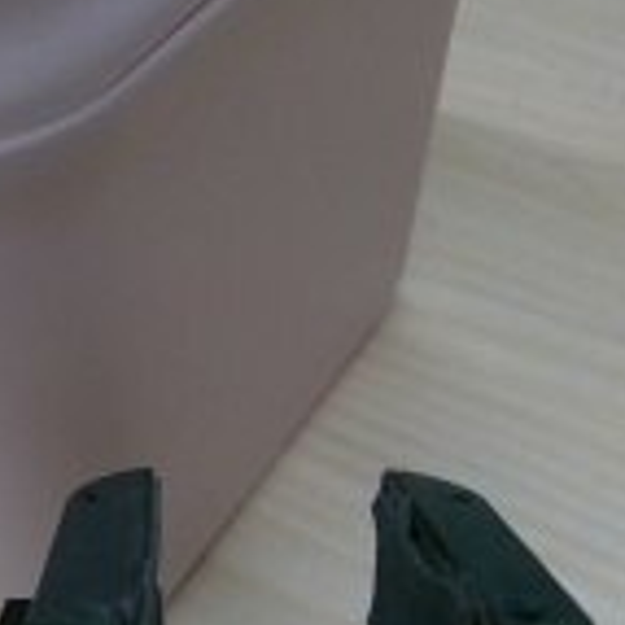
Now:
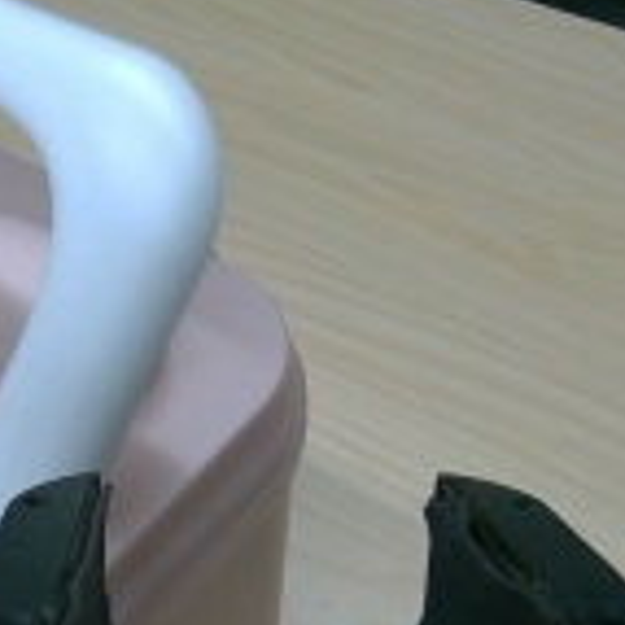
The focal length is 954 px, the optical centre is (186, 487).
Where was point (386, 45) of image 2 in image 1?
out of view
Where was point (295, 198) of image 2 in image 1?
hidden
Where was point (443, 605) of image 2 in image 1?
on the gripper
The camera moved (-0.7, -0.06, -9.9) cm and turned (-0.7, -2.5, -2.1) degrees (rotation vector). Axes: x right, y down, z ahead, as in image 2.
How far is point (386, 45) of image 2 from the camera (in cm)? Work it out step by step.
Match in image 1: out of view, so can't triangulate
Estimated depth ≈ 47.5 cm
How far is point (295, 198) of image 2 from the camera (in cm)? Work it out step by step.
Match in image 1: hidden, so can't triangulate
Estimated depth ≈ 41.1 cm
